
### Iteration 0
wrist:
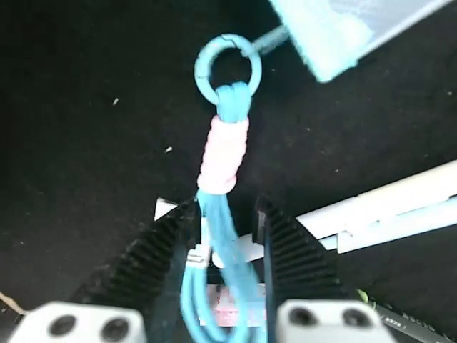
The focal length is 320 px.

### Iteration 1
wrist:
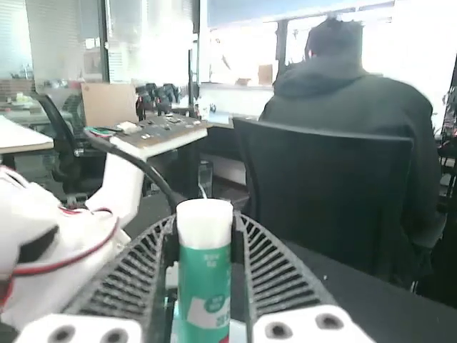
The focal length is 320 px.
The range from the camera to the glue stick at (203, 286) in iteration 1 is 13 cm.

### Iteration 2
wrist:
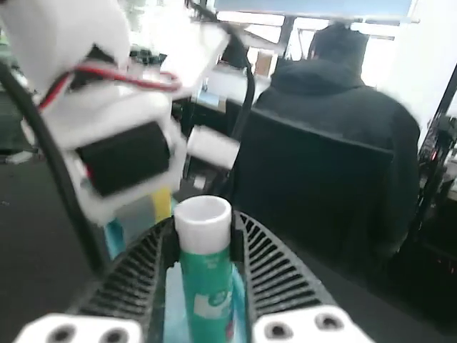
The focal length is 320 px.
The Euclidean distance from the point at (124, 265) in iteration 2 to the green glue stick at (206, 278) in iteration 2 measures 4 cm.
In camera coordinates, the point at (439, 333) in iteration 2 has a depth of 38 cm.
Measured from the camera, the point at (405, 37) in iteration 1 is 190 cm away.
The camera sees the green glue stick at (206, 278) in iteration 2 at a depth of 13 cm.
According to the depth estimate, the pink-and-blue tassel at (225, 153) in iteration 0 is 12 cm from the camera.
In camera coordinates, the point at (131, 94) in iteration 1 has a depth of 232 cm.
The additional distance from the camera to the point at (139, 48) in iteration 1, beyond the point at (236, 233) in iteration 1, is 280 cm.
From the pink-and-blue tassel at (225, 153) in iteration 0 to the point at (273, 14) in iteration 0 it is 5 cm.
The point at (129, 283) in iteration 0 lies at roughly 9 cm from the camera.
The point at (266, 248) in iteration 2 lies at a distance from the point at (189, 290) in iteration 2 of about 5 cm.
